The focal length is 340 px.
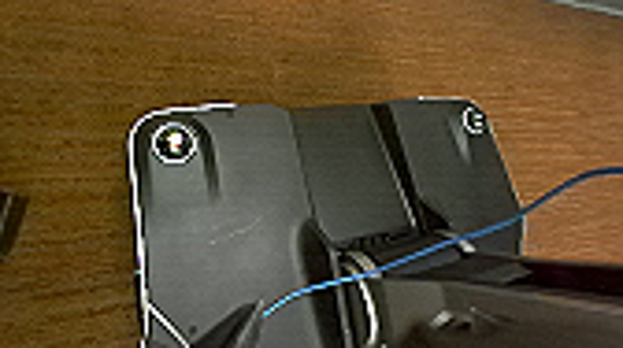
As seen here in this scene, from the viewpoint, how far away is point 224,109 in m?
0.482

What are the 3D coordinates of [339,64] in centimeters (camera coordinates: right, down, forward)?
(6.9, -27.2, 83.3)

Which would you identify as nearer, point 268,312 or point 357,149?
point 268,312

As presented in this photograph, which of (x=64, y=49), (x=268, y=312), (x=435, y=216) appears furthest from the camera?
(x=64, y=49)

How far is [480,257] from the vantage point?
386mm

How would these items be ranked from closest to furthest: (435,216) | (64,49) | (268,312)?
(268,312) → (435,216) → (64,49)

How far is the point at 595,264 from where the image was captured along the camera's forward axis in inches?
10.56

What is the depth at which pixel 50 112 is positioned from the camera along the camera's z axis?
1.916 ft

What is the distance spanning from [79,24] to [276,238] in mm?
620

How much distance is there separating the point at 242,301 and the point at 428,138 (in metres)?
0.410

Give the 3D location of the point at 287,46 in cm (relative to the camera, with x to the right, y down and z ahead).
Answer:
(-5.9, -31.5, 82.6)

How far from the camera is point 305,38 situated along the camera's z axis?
844mm

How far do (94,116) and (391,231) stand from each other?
1.824 feet

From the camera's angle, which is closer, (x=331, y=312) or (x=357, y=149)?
(x=331, y=312)

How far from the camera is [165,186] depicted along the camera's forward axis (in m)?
0.426

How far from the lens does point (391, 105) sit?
597 mm

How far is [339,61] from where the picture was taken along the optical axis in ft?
2.755

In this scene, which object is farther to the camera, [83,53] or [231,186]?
[83,53]

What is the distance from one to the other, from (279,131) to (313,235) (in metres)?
0.161

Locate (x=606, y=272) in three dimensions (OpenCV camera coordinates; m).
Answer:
(0.228, 0.076, 0.259)

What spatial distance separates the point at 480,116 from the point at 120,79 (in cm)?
70.2

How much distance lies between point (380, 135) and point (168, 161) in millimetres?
360

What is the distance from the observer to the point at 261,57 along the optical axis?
0.793m
